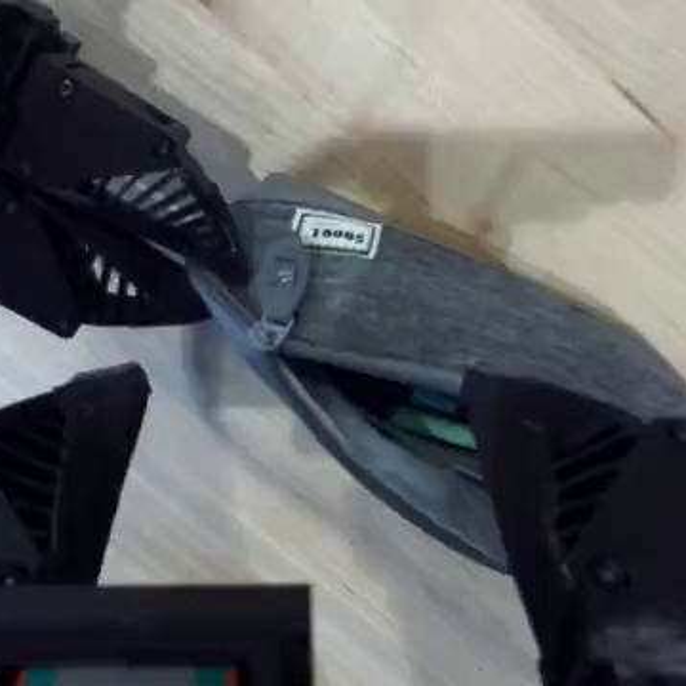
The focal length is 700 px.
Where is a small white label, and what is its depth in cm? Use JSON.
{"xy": [336, 235], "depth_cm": 28.9}
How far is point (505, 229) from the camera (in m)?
0.327
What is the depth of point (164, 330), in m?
0.355
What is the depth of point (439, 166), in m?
0.324
